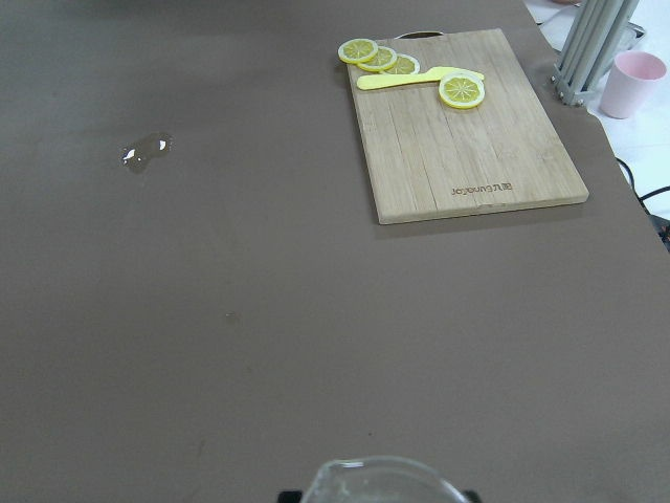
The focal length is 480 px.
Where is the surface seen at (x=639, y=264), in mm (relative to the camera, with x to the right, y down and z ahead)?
(319, 15, 509)

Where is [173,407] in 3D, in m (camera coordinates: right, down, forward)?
(-0.147, 0.142, 0.437)

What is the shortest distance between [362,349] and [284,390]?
0.272ft

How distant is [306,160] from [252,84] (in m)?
0.172

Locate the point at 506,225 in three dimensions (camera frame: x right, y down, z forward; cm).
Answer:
(19.0, -2.7, 54.2)

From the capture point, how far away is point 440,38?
713 mm

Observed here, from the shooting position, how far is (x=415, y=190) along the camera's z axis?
1.811 ft

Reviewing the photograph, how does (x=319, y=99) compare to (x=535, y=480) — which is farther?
(x=319, y=99)

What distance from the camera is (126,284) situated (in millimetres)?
510

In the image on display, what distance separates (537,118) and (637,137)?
26.7 cm

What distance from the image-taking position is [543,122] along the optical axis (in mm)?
608

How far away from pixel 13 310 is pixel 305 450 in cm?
33.3

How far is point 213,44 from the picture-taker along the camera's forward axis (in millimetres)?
747

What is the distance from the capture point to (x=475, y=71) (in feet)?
2.191

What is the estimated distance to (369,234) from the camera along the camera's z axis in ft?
1.773

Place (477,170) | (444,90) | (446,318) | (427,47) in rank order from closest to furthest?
(446,318) → (477,170) → (444,90) → (427,47)

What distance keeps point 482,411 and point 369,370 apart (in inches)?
4.17

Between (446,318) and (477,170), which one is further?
(477,170)

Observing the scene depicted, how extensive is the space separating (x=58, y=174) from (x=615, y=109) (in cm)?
82.1

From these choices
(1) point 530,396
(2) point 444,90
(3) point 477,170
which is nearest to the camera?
(1) point 530,396

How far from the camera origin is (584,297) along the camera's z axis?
490 mm

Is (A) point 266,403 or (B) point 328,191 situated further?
(B) point 328,191

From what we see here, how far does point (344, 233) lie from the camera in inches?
21.31
